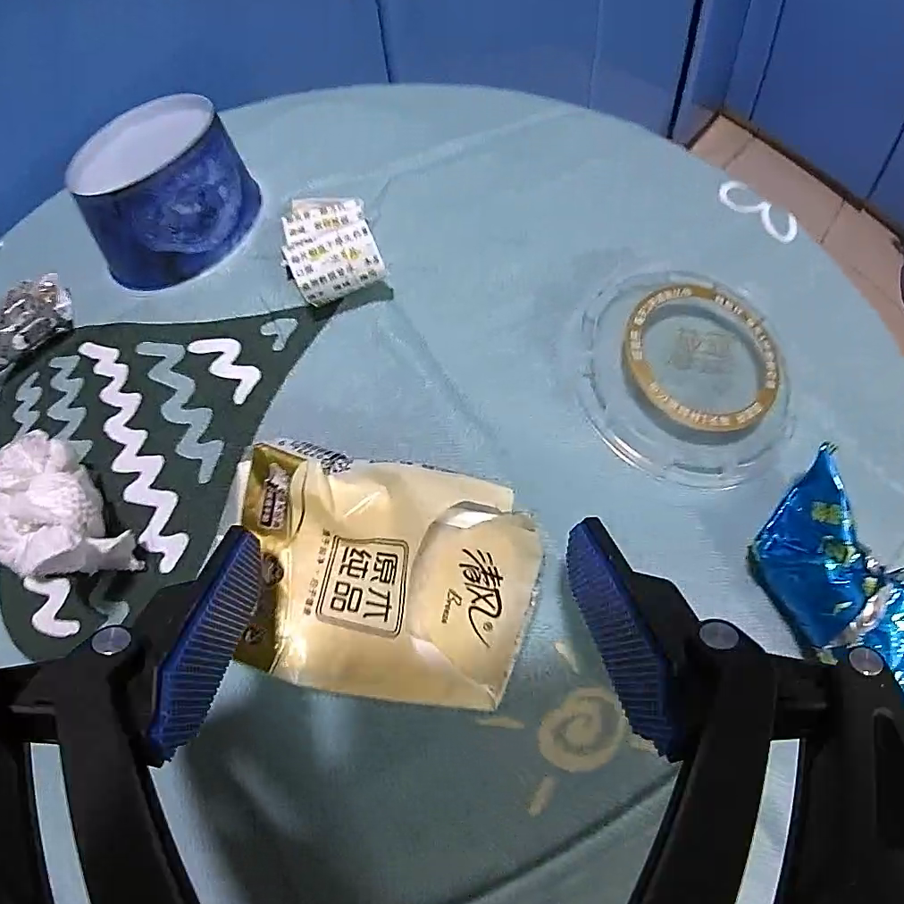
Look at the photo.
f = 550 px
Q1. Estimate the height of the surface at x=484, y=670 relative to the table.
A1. 2.0 cm.

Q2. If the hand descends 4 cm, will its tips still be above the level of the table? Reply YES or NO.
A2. NO.

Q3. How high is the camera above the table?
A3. 15.2 cm.

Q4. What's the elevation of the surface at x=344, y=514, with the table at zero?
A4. 2.9 cm.

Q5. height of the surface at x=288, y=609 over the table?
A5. 2.1 cm.

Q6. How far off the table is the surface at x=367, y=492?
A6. 3.2 cm.

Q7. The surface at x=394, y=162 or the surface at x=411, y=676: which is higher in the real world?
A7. The surface at x=411, y=676.

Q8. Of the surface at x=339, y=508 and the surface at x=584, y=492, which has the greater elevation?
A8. The surface at x=339, y=508.

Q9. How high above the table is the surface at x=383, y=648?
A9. 2.2 cm.

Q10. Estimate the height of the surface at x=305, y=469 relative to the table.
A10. 3.4 cm.

